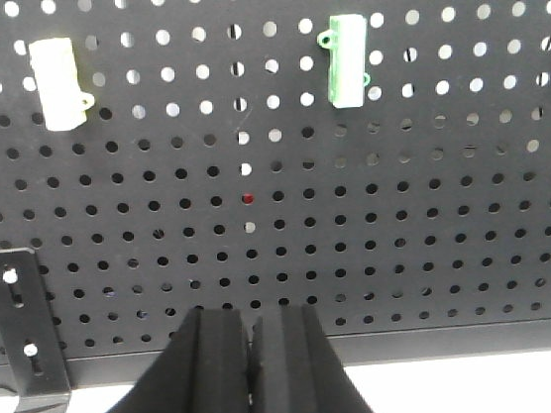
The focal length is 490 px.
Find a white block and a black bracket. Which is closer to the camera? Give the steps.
White block: at (57, 80), depth ≈ 21.3 cm
Black bracket: at (24, 342), depth ≈ 27.9 cm
Comparison: 21.3 < 27.9
Closer: white block
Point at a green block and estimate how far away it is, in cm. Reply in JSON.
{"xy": [345, 59], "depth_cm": 21.2}
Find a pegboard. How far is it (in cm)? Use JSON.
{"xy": [270, 229], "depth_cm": 26.1}
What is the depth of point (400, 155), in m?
0.255
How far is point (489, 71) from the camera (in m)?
0.237
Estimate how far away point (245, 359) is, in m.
0.092
